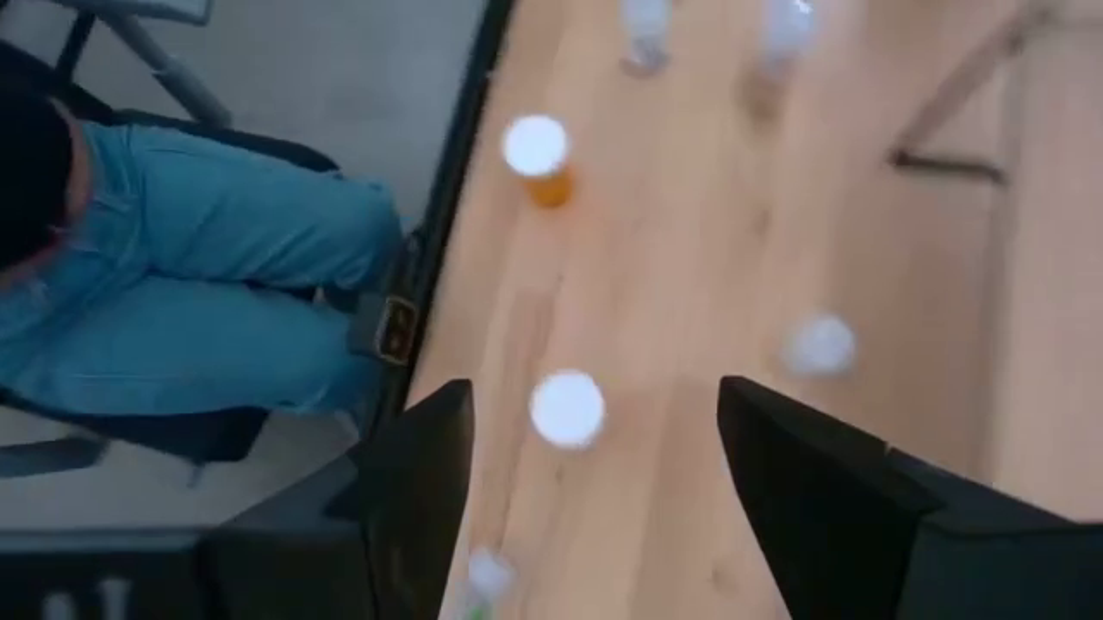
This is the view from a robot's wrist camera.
How wide does the cap at (569, 403) measure in cm?
4.4 centimeters
In three-dimensional space, how far apart are the cap at (569, 403) and the small bottle at (641, 62) in cm?
28.7 centimeters
From the camera, how far is the cap at (569, 403) in cm?
34.1 centimeters
What is the depth value of the small bottle at (641, 62) in cm?
45.3 centimeters
